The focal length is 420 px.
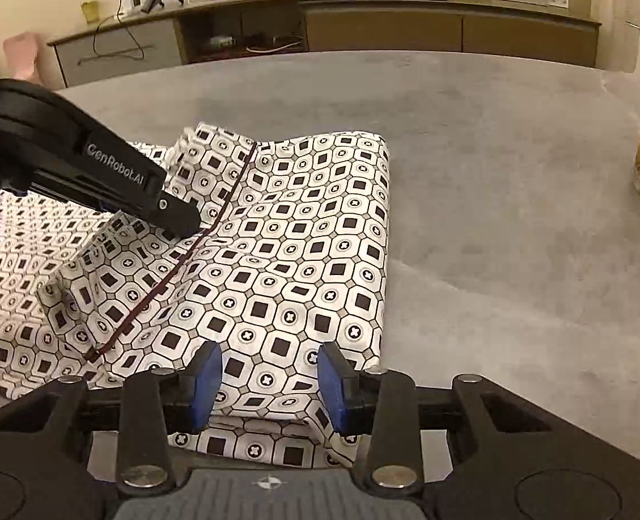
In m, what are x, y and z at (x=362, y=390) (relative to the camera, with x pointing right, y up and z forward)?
(0.011, -0.032, 0.099)

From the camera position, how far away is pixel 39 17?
1.760 meters

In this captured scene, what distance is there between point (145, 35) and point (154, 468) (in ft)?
6.401

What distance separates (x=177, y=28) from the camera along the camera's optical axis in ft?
5.053

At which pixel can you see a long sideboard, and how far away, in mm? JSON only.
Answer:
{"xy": [331, 21], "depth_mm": 1498}

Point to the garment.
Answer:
(292, 259)

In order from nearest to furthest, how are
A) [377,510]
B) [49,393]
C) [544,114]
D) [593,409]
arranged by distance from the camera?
[377,510] → [49,393] → [593,409] → [544,114]

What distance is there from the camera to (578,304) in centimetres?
21.2

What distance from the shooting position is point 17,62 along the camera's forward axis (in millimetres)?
1913

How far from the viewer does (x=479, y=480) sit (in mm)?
57

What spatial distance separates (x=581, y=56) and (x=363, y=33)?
3.265 ft

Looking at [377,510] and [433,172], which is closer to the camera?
[377,510]

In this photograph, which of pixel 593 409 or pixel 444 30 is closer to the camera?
pixel 593 409

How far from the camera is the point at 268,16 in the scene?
5.541 feet

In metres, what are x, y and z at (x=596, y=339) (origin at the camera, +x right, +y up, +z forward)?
(0.152, -0.043, 0.192)

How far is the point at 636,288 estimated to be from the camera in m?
0.214

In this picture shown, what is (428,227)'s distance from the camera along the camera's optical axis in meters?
0.272

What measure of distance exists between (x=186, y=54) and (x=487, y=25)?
1.295 metres

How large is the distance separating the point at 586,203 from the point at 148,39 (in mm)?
1846
